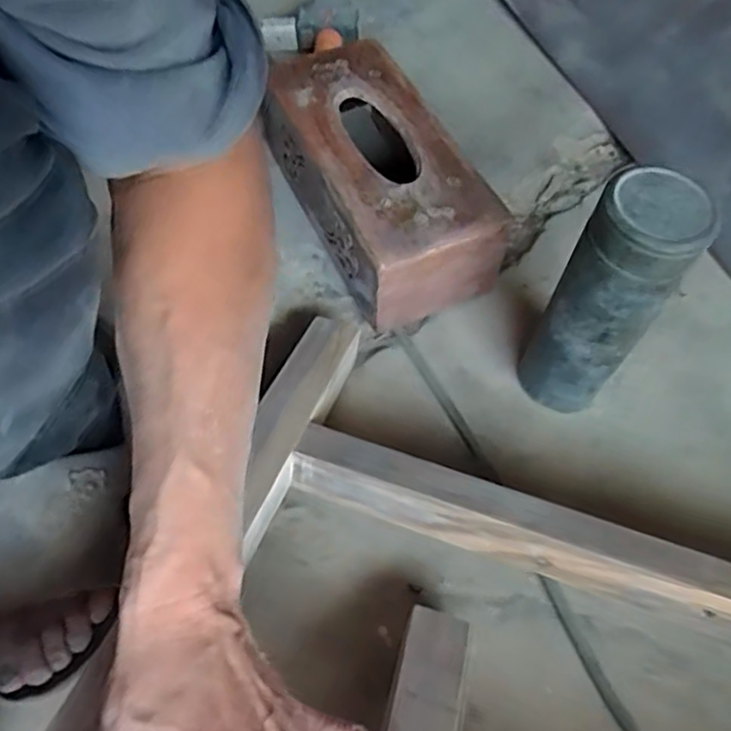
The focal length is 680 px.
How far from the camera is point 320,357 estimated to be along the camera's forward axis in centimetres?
55.0

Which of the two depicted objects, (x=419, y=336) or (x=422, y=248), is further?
(x=419, y=336)

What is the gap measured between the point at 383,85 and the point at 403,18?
0.30 meters

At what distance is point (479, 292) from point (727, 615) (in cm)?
32.3

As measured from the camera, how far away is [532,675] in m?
0.47

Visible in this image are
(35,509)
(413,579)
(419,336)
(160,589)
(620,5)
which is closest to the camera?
(160,589)

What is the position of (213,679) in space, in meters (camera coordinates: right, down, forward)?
(-0.064, 0.132, 0.285)

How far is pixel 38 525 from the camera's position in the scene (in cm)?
44.5

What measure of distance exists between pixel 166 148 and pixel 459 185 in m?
0.36

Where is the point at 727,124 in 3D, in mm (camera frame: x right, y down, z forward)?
(375, -249, 702)

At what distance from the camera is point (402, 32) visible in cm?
85.0

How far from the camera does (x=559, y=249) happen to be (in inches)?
25.86

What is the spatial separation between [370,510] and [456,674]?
0.393 feet

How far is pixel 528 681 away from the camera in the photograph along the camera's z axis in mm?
469

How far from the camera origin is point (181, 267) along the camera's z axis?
0.31 metres

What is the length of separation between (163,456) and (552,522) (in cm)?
26.6

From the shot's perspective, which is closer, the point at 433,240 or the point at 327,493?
the point at 327,493

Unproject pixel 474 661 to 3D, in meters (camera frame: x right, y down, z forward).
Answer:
(0.075, 0.206, 0.470)

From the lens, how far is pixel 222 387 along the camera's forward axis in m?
0.31

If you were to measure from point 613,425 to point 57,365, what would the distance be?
1.464 ft

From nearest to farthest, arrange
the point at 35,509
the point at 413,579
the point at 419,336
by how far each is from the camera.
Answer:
the point at 35,509
the point at 413,579
the point at 419,336

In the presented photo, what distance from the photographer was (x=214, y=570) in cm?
30.5

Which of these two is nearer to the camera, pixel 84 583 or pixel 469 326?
pixel 84 583
